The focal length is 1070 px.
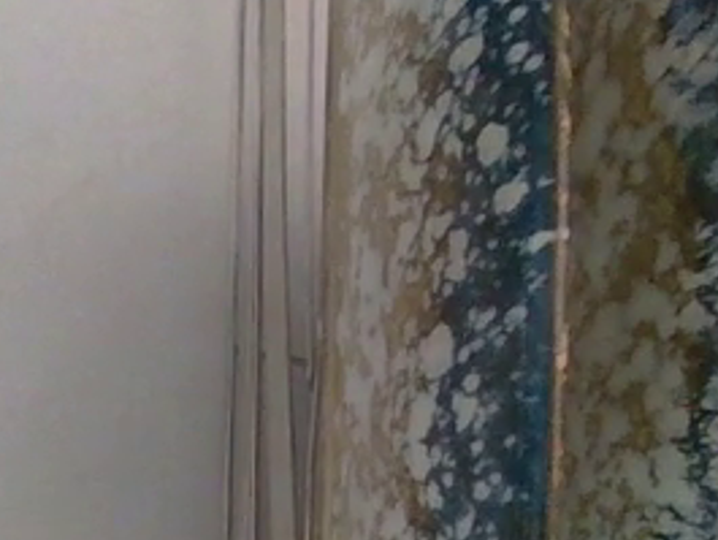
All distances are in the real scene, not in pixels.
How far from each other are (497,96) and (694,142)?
0.030 meters

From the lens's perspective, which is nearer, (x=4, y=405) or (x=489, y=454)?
(x=489, y=454)

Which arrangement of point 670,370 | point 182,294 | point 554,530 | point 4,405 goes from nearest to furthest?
point 554,530 < point 670,370 < point 4,405 < point 182,294

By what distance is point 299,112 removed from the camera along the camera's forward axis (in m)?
0.422

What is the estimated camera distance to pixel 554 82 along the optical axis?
10.8 centimetres

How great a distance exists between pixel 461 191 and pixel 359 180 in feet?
0.080

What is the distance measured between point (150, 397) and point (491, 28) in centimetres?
26.2

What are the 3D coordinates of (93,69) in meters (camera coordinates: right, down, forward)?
(-0.097, -0.073, 0.396)

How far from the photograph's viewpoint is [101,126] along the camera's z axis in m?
0.388

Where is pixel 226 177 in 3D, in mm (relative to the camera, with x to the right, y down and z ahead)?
(-50, -33, 400)

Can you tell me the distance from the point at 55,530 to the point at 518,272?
0.846 feet

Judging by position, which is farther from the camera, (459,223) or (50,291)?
(50,291)

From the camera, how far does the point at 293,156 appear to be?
41.3cm

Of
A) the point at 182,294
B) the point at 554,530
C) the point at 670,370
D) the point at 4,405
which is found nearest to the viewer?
the point at 554,530

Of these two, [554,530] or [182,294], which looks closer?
[554,530]

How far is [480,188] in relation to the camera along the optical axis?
0.111 meters

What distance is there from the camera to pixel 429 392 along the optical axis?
11.3 cm

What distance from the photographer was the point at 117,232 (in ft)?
1.227

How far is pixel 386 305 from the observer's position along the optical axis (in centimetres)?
12.3

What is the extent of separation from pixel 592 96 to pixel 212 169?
0.267 metres

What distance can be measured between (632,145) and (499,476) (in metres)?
0.053

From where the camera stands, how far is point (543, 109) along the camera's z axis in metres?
0.108

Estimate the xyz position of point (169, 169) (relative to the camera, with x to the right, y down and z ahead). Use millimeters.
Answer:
(-69, -36, 392)
